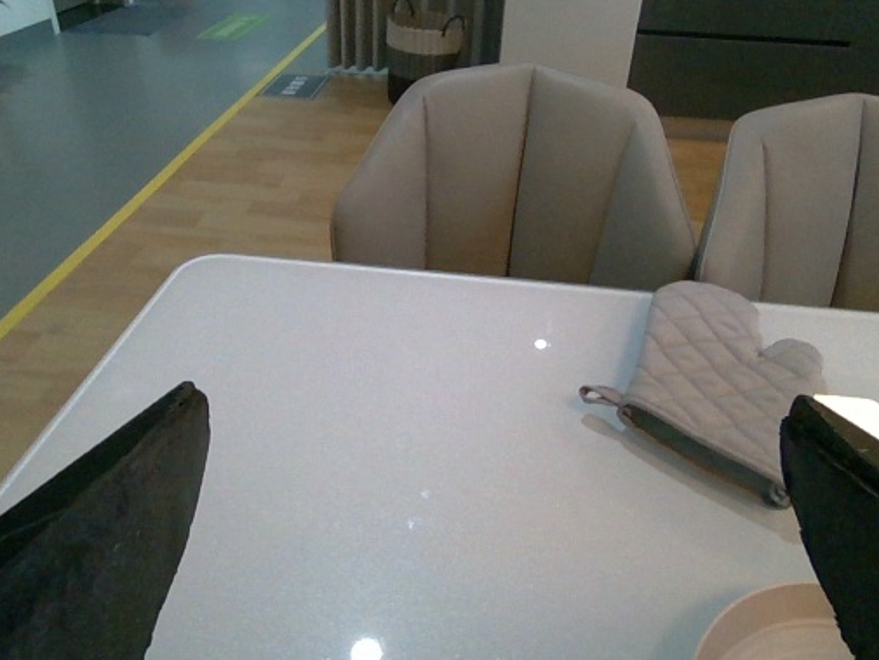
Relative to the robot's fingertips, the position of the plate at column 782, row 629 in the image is lower.
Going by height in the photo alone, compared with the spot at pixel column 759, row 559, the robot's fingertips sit higher.
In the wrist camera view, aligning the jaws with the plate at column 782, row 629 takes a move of 21.3 centimeters right and 34.1 centimeters down.
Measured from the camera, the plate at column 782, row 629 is 42.9 centimeters away.
